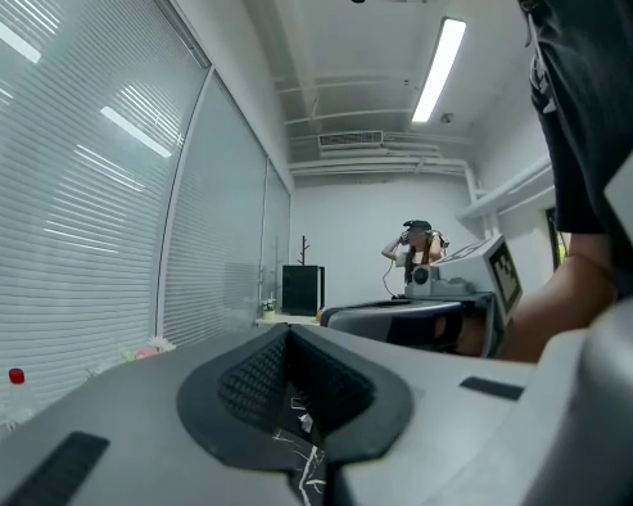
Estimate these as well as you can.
pixel (303, 227) or pixel (268, 157) in front: Pixel (268, 157)
more distant of pixel (442, 123) / pixel (225, 131): Pixel (442, 123)
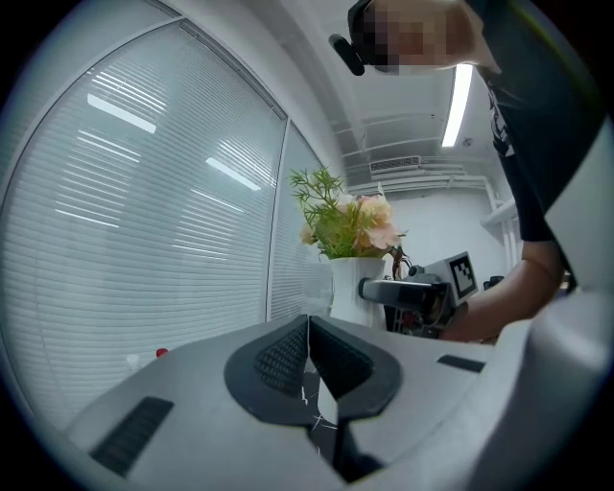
pixel (253, 345) or pixel (191, 237) in front: Pixel (253, 345)
more distant of pixel (226, 354) / pixel (401, 142): Pixel (401, 142)
